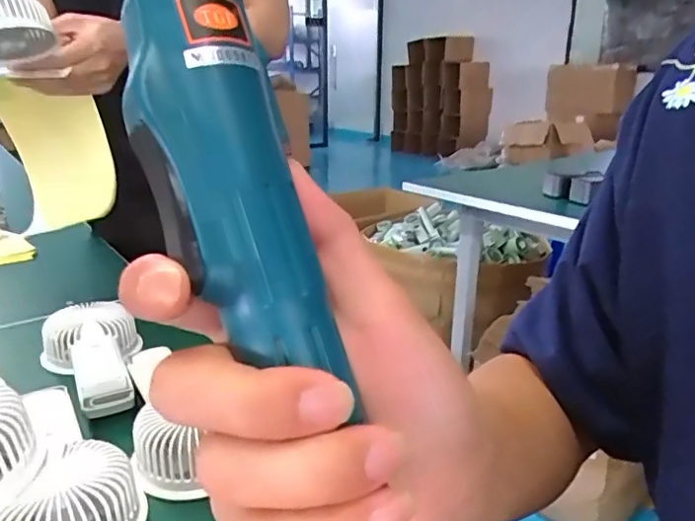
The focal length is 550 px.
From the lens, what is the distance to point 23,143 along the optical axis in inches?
27.50

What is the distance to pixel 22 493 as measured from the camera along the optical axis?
306mm

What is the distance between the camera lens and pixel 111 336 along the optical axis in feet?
1.676

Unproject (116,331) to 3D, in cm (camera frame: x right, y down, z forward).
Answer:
(-21.9, 6.7, 52.0)

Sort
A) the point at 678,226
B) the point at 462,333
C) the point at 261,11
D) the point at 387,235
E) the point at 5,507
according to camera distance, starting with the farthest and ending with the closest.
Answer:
the point at 387,235 → the point at 462,333 → the point at 261,11 → the point at 5,507 → the point at 678,226

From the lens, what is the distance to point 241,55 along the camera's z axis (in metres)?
0.161

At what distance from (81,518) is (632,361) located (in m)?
0.319

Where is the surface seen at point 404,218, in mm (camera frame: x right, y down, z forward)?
(218, -161, 2106)

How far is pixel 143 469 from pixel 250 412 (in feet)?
0.916

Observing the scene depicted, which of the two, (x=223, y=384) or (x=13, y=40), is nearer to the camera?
(x=223, y=384)

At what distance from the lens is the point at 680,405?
0.898 ft

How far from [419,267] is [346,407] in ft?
5.052

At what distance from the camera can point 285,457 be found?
0.137 m

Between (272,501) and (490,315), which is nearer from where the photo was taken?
(272,501)

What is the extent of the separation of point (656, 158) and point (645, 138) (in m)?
0.015

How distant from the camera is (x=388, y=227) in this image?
2112 mm

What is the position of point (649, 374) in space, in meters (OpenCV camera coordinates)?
(0.161, 0.061, 0.293)

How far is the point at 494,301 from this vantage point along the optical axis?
1671 mm

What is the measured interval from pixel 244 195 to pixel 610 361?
26.1 centimetres

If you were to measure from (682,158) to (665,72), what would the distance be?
0.052 meters

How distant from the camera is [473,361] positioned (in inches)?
54.75

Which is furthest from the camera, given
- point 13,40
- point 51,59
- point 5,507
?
point 51,59

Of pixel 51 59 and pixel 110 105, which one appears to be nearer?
pixel 51 59
